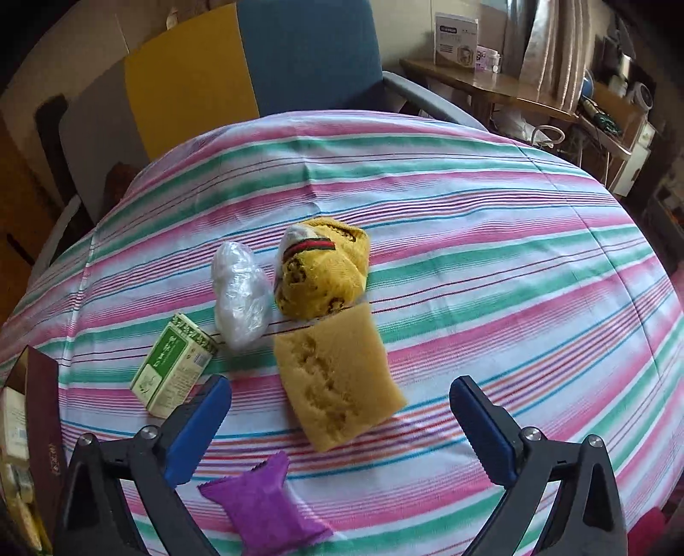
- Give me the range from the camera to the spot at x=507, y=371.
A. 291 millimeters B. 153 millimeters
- B
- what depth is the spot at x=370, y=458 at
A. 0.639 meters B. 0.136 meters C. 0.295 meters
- B
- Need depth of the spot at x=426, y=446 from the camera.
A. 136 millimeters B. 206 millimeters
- A
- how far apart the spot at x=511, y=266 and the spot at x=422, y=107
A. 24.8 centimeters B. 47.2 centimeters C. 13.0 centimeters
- B
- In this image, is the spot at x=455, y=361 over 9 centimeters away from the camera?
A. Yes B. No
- A
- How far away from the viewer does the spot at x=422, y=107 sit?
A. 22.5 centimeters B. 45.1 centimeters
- B
